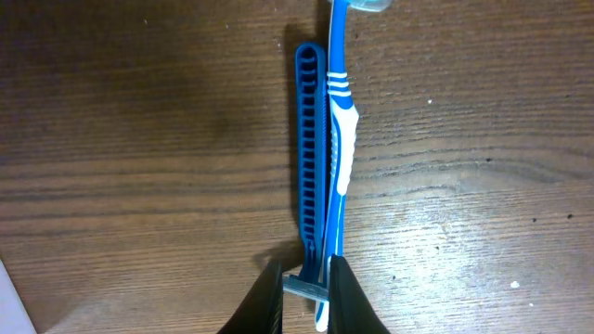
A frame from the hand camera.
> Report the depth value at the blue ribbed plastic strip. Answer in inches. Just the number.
4.7
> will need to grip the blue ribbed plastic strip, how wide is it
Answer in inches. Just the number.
0.5
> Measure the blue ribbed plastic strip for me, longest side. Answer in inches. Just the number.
4.2
